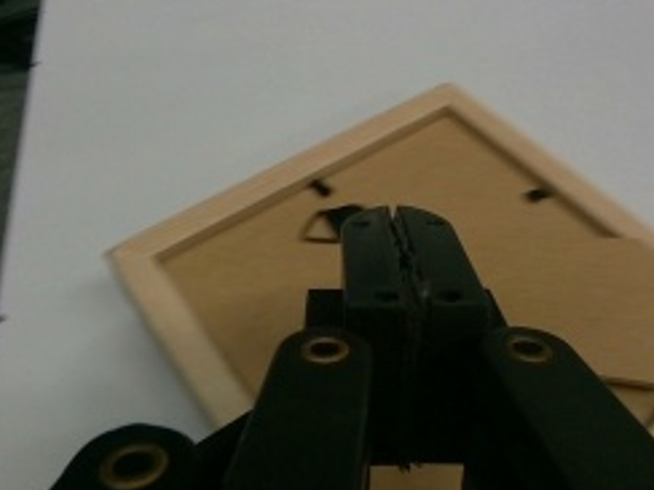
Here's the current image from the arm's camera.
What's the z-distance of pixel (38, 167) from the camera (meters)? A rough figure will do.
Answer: 0.20m.
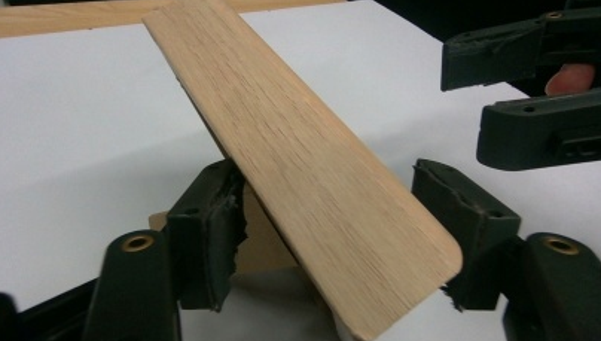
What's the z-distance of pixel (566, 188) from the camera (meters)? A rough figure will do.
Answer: 0.29m.
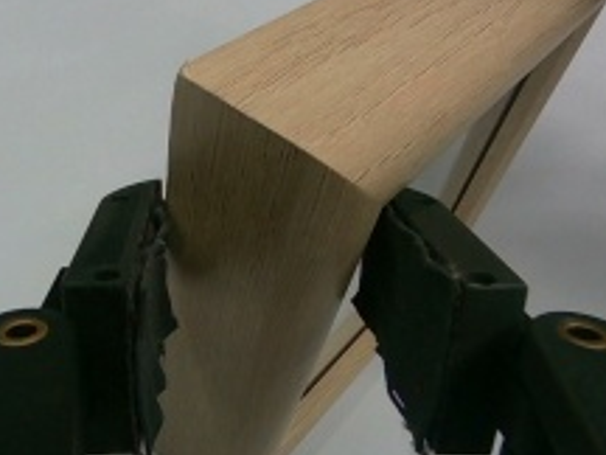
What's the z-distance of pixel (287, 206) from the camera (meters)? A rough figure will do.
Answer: 0.08m.
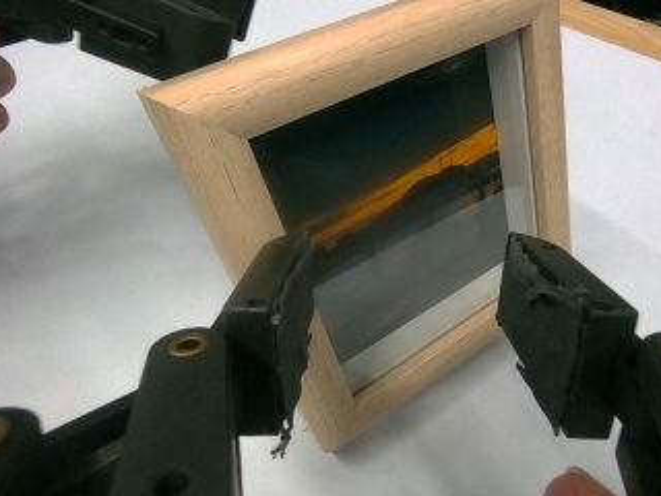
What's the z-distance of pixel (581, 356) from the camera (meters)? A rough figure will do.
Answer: 0.07m.
